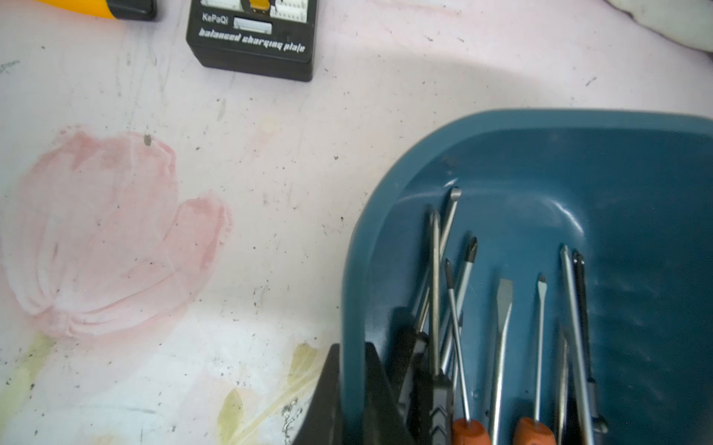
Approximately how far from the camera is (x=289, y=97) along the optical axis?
0.507 feet

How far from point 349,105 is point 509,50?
12.1cm

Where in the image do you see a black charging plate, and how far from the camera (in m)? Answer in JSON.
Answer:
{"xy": [250, 38], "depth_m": 0.138}

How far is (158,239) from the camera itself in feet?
0.457

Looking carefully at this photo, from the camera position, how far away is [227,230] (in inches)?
5.64

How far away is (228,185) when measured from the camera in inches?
5.73

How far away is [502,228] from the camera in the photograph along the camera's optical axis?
14.4 cm

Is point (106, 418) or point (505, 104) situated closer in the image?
point (106, 418)

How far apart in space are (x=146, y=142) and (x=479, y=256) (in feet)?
0.659

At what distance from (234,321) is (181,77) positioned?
13.8 centimetres

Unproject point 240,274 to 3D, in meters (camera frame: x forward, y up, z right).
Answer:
(0.142, -0.030, -0.064)

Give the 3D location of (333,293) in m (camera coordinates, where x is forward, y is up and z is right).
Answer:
(0.145, -0.041, -0.011)

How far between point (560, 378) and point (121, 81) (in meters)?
0.300

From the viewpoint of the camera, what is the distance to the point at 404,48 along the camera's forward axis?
16.6 centimetres

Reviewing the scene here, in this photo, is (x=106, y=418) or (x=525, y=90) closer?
(x=106, y=418)

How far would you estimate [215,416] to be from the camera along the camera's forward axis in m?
0.133

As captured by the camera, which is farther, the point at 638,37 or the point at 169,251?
the point at 638,37

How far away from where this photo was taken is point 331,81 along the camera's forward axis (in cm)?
15.8
